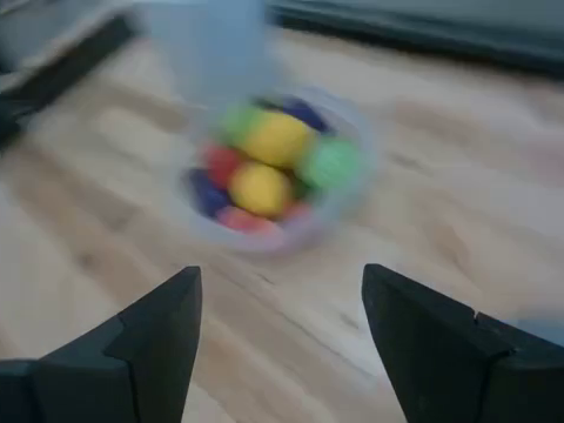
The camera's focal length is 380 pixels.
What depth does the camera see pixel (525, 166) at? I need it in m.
0.334 meters.

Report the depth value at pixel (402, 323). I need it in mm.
86 millimeters.

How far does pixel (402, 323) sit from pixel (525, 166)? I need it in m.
0.309 meters.

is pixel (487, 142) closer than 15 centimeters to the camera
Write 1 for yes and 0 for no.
0

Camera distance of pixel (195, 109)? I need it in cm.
43.6 centimeters.

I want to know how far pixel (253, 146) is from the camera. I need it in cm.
31.9 centimeters.

